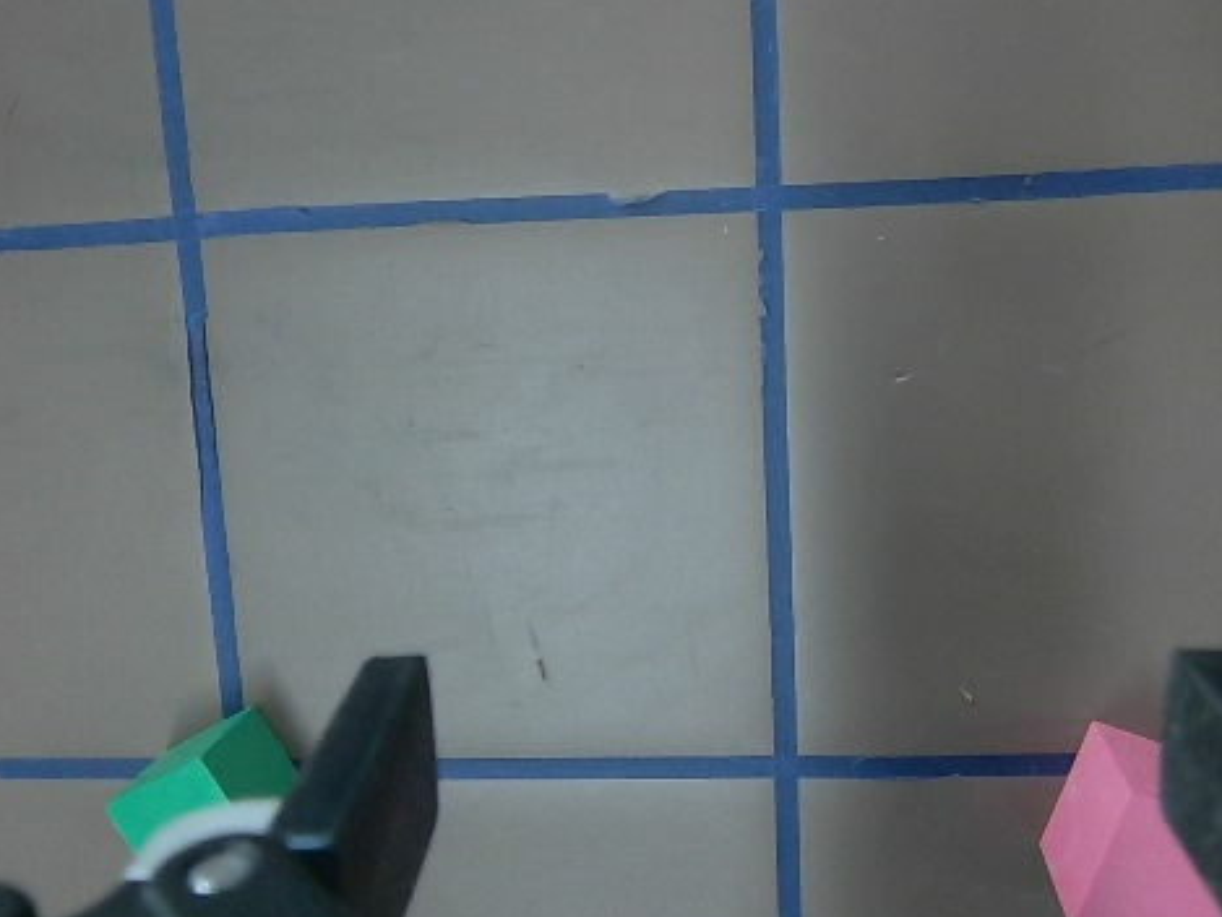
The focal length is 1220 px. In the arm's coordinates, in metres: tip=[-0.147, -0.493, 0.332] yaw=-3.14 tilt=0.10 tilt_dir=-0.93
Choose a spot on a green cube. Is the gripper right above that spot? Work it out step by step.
Green cube: at (233, 761)
Spot straight below the gripper: (806, 373)
Gap right in the image ≈ -0.237 m
Gap up in the image ≈ -0.158 m
Image right, in the arm's axes = (cos(yaw), sin(yaw)) = (cos(-3.14), sin(-3.14)) = (-1.000, -0.002)
Image up, in the arm's axes = (-sin(yaw), cos(yaw)) = (0.002, -1.000)
Move = gap right × image right + gap up × image up = -0.237 × (-1.000, -0.002) + (-0.158) × (0.002, -1.000) = (0.237, 0.158) m
Target = tip + move = (-0.147, -0.493) + (0.237, 0.158) = (0.090, -0.335) m
Distance to move = √(0.237² + 0.158²) = 0.285 m
Lined up (within 0.02 m)? 0.285 ≥ 0.02, so no
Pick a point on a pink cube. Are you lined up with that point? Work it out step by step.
Pink cube: at (1132, 887)
Spot straight below the gripper: (806, 373)
Gap right in the image ≈ 0.118 m
Gap up in the image ≈ -0.183 m
Image right, in the arm's axes = (cos(yaw), sin(yaw)) = (cos(-3.14), sin(-3.14)) = (-1.000, -0.002)
Image up, in the arm's axes = (-sin(yaw), cos(yaw)) = (0.002, -1.000)
Move = gap right × image right + gap up × image up = 0.118 × (-1.000, -0.002) + (-0.183) × (0.002, -1.000) = (-0.118, 0.183) m
Target = tip + move = (-0.147, -0.493) + (-0.118, 0.183) = (-0.265, -0.310) m
Distance to move = √((-0.118)² + 0.183²) = 0.218 m
Lined up (within 0.02 m)? 0.218 ≥ 0.02, so no
